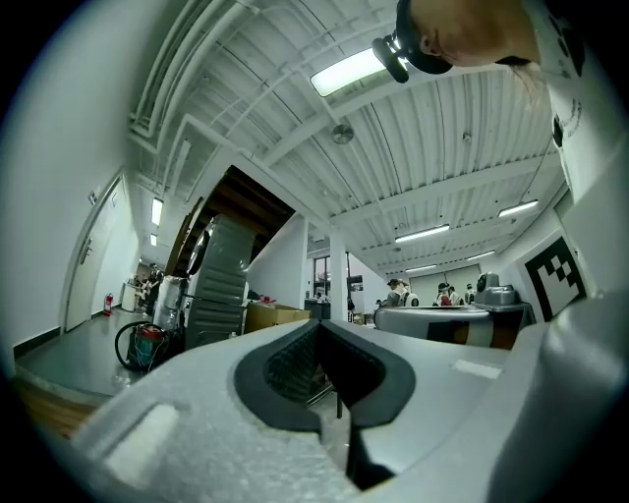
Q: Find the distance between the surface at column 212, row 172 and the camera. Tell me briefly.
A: From the viewpoint of this photo, the surface at column 212, row 172 is 1.54 m away.
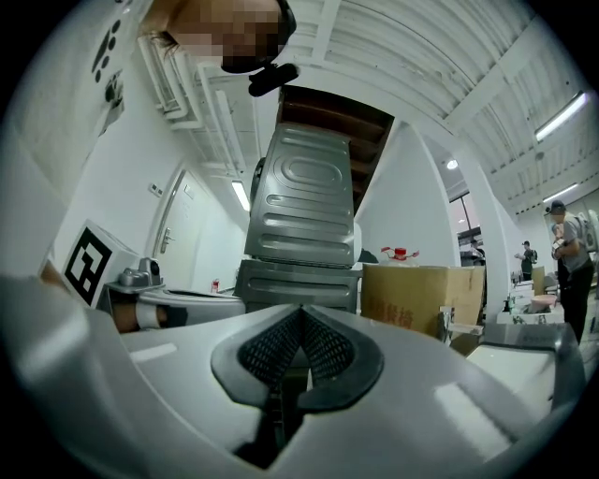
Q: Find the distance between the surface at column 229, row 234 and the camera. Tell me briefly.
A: From the viewpoint of this photo, the surface at column 229, row 234 is 3.61 m away.
